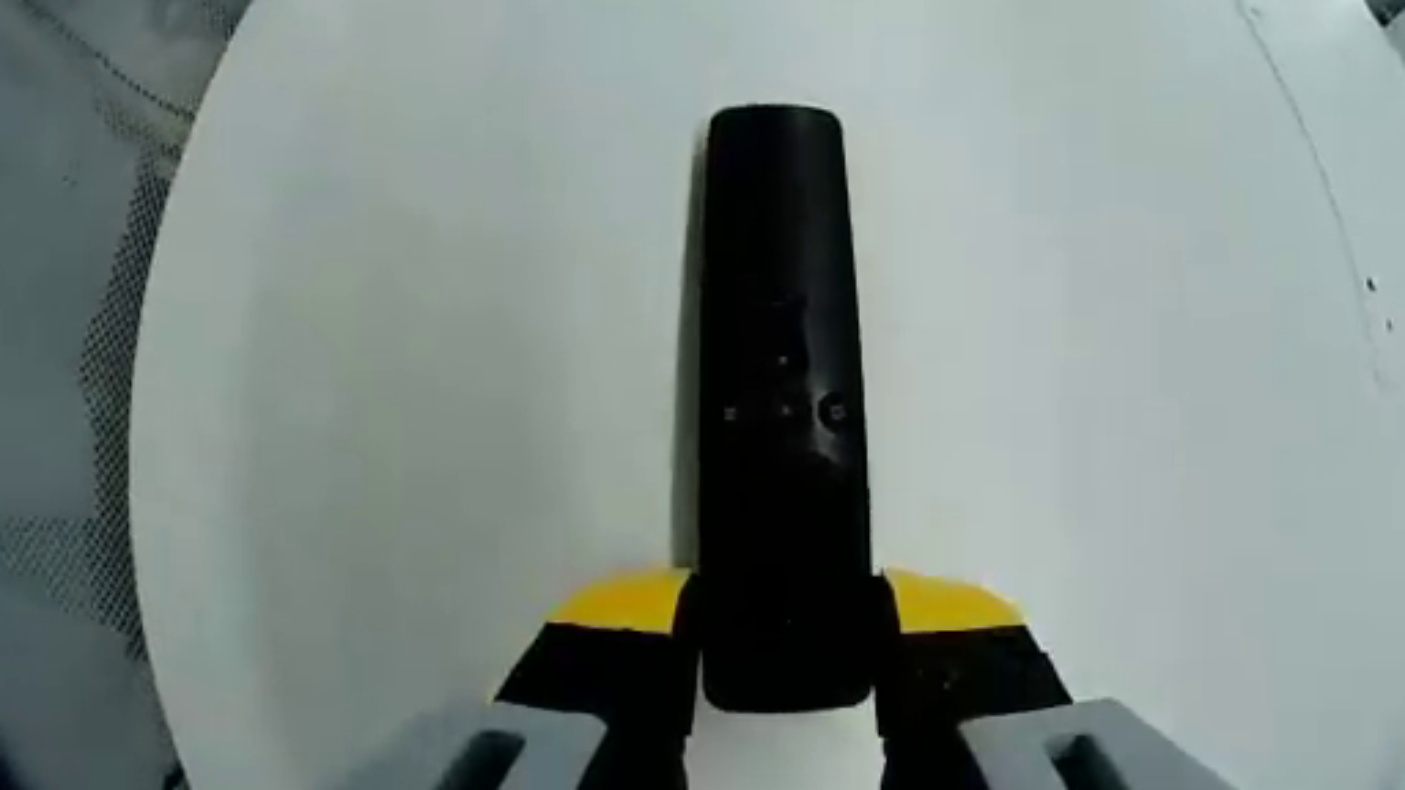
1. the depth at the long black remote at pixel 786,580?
About 0.113 m.
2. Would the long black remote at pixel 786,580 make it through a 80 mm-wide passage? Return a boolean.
True
